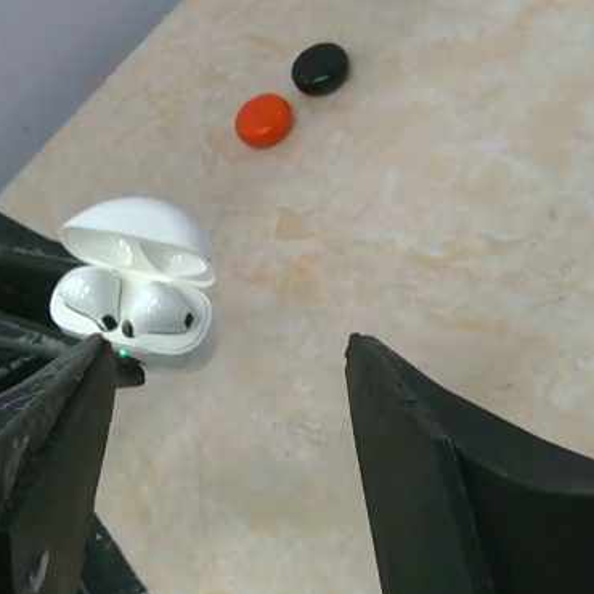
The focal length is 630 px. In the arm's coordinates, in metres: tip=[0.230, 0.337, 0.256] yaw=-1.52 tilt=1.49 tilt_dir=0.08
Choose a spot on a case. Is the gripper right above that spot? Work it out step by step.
Case: at (167, 344)
Where the gripper would land: (430, 538)
Error right in the image ≈ -0.023 m
Error up in the image ≈ 0.008 m
Image right, in the arm's axes = (cos(yaw), sin(yaw)) = (cos(-1.52), sin(-1.52)) = (0.051, -0.999)
Image up, in the arm's axes = (-sin(yaw), cos(yaw)) = (0.999, 0.051)
Move = error right × image right + error up × image up = -0.023 × (0.051, -0.999) + 0.008 × (0.999, 0.051) = (0.007, 0.023) m
Goal = tip + move = (0.230, 0.337) + (0.007, 0.023) = (0.237, 0.360) m
Distance to move = √(0.007² + 0.023²) = 0.024 m
Lined up (within 0.02 m)? 0.024 ≥ 0.02, so no
